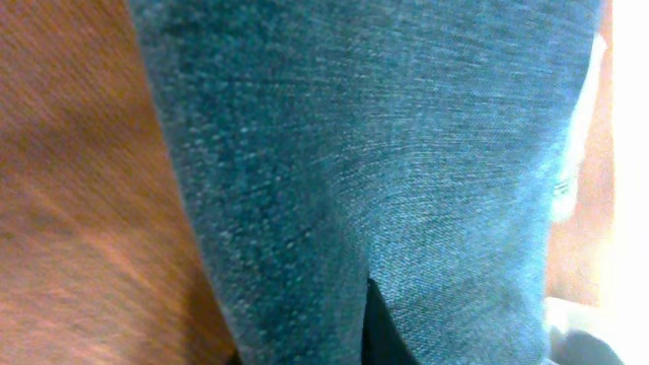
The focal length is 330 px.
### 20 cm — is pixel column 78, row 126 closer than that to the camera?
Yep

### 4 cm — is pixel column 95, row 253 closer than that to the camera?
Nope

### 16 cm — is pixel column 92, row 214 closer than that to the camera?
Yep

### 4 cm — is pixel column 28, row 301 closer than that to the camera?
Nope

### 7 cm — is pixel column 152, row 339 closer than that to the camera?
Nope

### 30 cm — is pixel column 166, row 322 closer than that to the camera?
Yep

